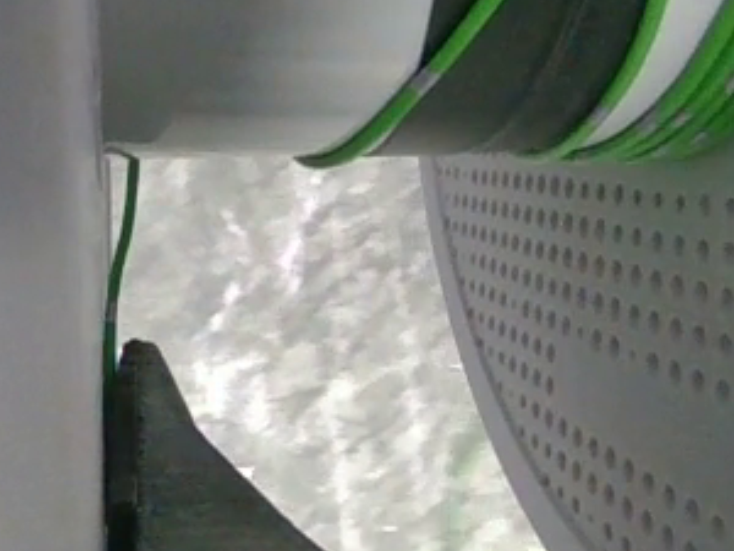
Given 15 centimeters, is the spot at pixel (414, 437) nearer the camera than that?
no

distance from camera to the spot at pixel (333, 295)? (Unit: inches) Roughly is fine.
The camera is 14 inches from the spot at pixel (333, 295).

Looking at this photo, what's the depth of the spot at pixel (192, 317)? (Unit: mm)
347 millimeters from the camera.

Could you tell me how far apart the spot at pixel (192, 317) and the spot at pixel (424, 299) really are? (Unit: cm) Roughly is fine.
~8 centimeters

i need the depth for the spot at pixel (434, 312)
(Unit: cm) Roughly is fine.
Estimated at 38 centimeters.

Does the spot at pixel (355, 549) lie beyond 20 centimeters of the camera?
yes

